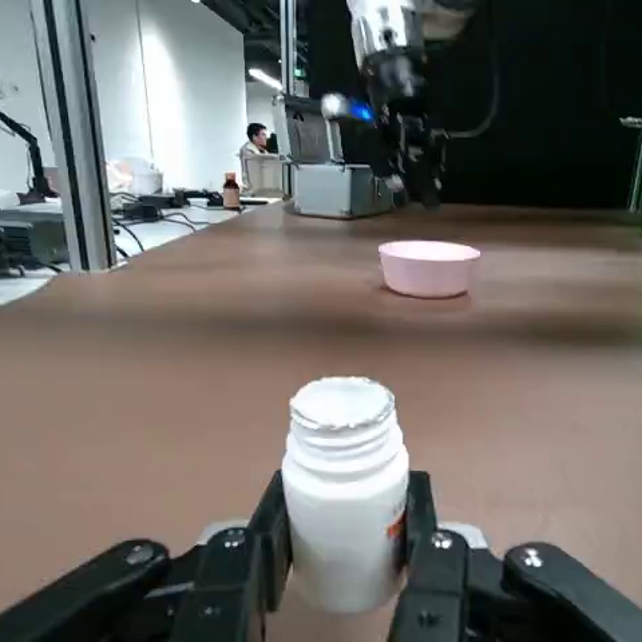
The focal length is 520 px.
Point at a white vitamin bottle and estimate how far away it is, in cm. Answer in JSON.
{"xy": [347, 455], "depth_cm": 12.3}
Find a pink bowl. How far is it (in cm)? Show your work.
Location: (421, 268)
Edge pixels: (383, 269), (472, 269)
Apparent size = 472 - 383 = 89 px
Physical size ≈ 10.2 cm
Depth = focal length × physical size / apparent size = 520 × 10.2 / 89 = 59.6 cm
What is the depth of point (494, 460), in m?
0.278
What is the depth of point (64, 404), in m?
0.324
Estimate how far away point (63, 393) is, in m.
0.337
